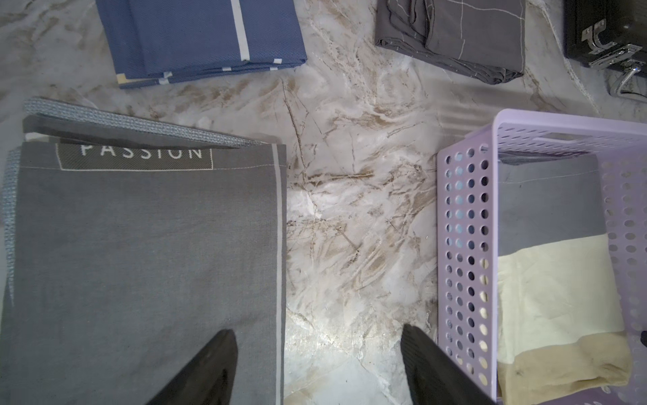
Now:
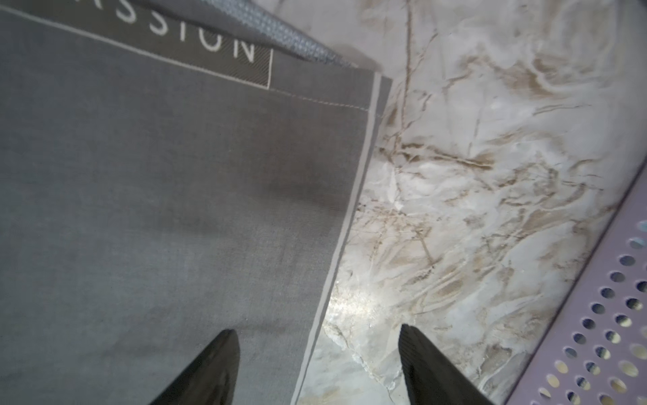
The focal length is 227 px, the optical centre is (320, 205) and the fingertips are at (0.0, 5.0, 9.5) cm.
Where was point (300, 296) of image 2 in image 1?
[261, 291]
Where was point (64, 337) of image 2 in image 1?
[104, 364]
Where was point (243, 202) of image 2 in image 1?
[210, 237]
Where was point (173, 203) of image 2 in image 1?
[166, 249]
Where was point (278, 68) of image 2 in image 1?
[216, 157]
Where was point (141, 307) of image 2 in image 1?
[154, 330]
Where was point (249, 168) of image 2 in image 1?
[209, 216]
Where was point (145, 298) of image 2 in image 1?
[156, 322]
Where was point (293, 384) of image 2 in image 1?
[274, 362]
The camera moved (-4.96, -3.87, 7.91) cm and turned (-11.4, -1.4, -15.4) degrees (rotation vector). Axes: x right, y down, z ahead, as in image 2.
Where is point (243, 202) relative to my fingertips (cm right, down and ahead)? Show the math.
In image 1: (210, 237)
Lens distortion: small, but non-square pixels can throw off triangulation
Depth by eye ≈ 13.8 cm
Right of the camera = (x - centre x) · depth / focal length = (243 - 320) · 13.8 / 227 = -4.7 cm
Down from the camera = (y - centre y) · depth / focal length = (202 - 205) · 13.8 / 227 = -0.2 cm
Offset = (right, down, depth) - fingertips = (-4.7, -0.2, 13.8) - (0.0, 5.0, 9.5) = (-4.7, -5.2, 4.3) cm
Is that point where the fingertips would close? no
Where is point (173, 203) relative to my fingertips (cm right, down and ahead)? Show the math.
In image 1: (166, 249)
Lens distortion: small, but non-square pixels can throw off triangulation
Depth by eye ≈ 12.5 cm
Right of the camera = (x - centre x) · depth / focal length = (173 - 320) · 12.5 / 227 = -8.1 cm
Down from the camera = (y - centre y) · depth / focal length = (203 - 205) · 12.5 / 227 = -0.1 cm
Offset = (right, down, depth) - fingertips = (-8.1, -0.1, 12.5) - (0.0, 5.0, 9.5) = (-8.1, -5.1, 3.0) cm
Is that point where the fingertips would close? no
